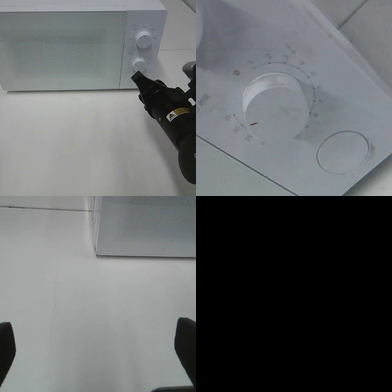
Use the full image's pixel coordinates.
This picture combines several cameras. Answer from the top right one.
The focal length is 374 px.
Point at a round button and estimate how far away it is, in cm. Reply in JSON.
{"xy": [342, 151], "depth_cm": 24.8}
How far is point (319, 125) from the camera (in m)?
0.233
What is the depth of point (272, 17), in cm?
19.2
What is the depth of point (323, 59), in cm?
20.9
